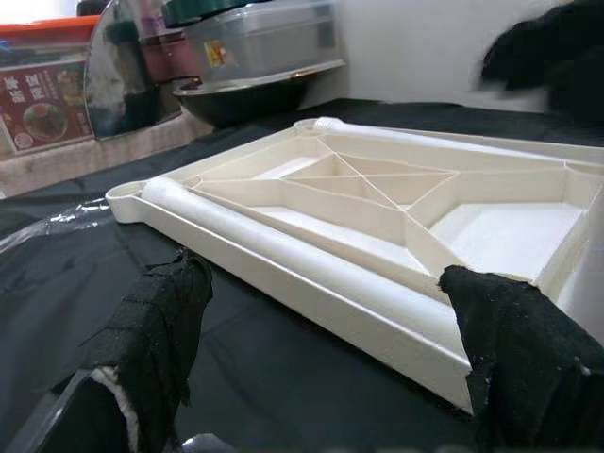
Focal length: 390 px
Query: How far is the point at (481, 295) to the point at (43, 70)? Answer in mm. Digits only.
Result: 1069
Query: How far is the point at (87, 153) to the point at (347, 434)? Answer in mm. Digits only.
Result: 952
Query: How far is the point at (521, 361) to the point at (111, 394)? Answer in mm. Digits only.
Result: 69
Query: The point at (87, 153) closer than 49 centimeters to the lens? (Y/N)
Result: N.
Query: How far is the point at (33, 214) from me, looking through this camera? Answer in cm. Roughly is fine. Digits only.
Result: 53
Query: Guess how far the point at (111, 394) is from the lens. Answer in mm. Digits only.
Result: 59
